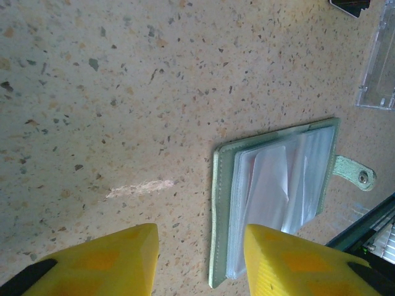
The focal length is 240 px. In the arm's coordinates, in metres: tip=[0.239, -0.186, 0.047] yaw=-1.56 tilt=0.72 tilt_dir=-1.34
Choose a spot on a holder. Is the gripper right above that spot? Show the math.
Holder: pixel (277, 184)
Spot straight below the gripper: (152, 197)
Error right in the picture ≈ 0.091 m
Error up in the picture ≈ -0.017 m (measured in the arm's xy plane; from this camera angle, the point appears above the landing spot)
Picture right, in the arm's axes = (cos(yaw), sin(yaw)) = (cos(-1.56), sin(-1.56)) = (0.011, -1.000)
Picture up, in the arm's axes = (-sin(yaw), cos(yaw)) = (1.000, 0.011)
Move = error right × picture right + error up × picture up = 0.091 × (0.011, -1.000) + (-0.017) × (1.000, 0.011) = (-0.016, -0.091) m
New position = tip + move = (0.239, -0.186) + (-0.016, -0.091) = (0.223, -0.277) m
Distance to move = √((-0.016)² + (-0.091)²) = 0.092 m
Lined up (within 0.02 m)? 0.092 ≥ 0.02, so no
